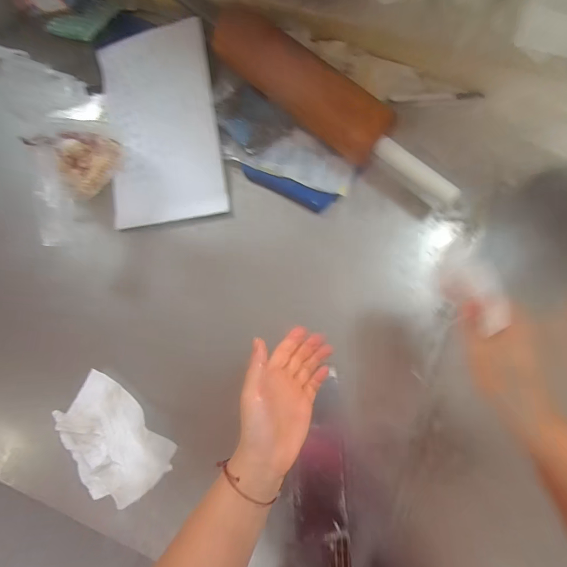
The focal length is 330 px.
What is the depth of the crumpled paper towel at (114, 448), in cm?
46.0
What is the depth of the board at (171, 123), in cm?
50.0
